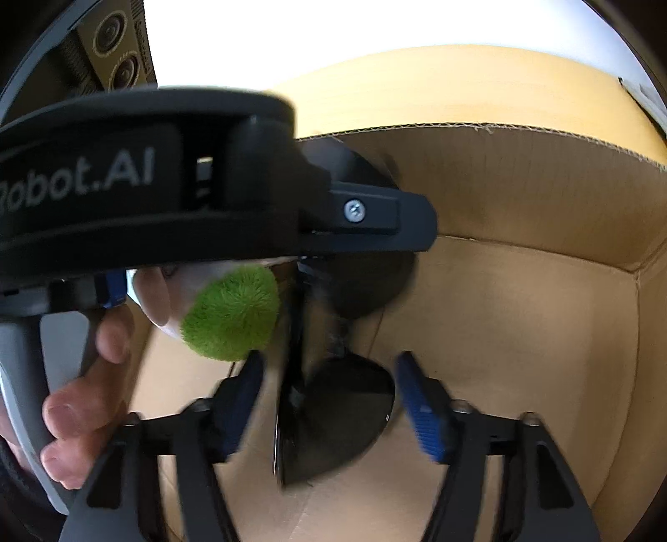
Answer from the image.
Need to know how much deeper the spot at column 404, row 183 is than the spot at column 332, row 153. approx. 43 mm
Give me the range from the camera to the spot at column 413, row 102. approx. 194 mm
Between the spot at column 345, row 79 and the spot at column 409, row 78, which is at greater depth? the spot at column 345, row 79
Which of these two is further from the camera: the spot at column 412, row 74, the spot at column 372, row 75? the spot at column 372, row 75
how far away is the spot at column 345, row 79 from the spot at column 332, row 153 approx. 328 mm
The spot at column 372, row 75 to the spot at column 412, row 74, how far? approx. 62 mm
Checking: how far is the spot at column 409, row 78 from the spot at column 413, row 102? approx. 76 mm
